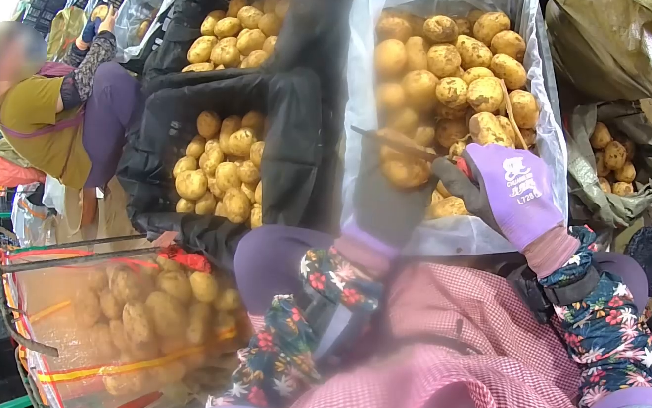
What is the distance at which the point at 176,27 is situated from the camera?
71.2cm

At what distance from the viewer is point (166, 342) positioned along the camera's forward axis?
48.6 cm

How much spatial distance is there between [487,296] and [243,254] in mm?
330

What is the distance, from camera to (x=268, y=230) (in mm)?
408

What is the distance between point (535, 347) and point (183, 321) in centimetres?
58.6

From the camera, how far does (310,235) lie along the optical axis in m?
0.402

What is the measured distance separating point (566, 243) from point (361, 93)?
0.377 m

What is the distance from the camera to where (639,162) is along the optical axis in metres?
0.406

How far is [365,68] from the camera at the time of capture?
0.482 metres

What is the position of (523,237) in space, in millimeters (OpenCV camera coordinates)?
(183, 31, 241)

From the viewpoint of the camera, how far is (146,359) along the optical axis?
447mm

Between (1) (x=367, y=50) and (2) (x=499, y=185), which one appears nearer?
(2) (x=499, y=185)

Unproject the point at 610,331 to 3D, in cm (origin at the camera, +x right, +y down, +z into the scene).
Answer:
(25.5, 12.1, 16.9)

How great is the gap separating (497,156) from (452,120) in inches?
12.23

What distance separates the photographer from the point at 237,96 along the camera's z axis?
24.19 inches

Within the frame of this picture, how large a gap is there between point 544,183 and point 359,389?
0.254 meters

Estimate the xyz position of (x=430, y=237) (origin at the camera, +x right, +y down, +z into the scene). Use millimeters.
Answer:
(145, 47, 406)

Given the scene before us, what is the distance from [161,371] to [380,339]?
47.2cm

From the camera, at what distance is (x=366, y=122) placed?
1.550 feet
